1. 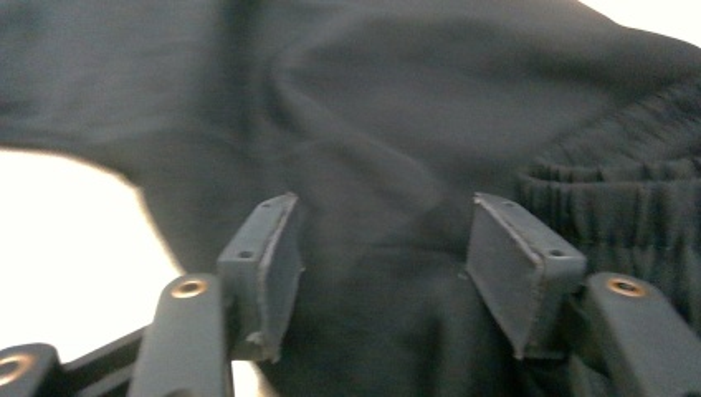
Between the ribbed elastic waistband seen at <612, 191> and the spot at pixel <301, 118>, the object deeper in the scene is the spot at pixel <301, 118>.
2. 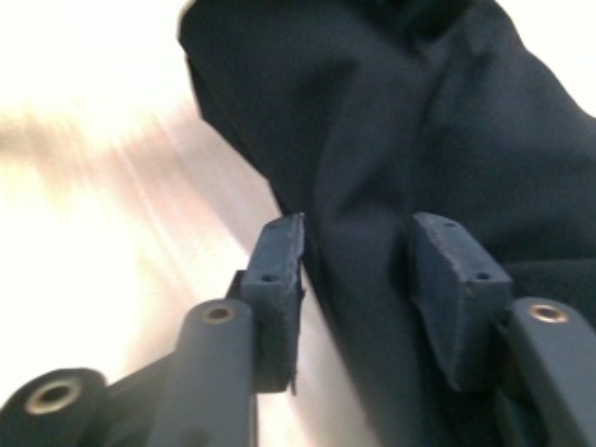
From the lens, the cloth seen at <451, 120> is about 6 in away.
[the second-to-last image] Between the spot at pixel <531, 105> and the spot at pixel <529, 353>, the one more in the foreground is the spot at pixel <529, 353>.
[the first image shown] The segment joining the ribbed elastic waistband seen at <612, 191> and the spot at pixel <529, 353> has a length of 3 in.
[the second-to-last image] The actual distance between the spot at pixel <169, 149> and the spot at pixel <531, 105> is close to 7 in.
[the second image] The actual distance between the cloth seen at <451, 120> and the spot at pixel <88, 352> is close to 7 in.
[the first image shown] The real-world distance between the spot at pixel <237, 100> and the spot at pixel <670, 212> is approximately 7 in.
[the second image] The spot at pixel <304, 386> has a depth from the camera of 6 in.
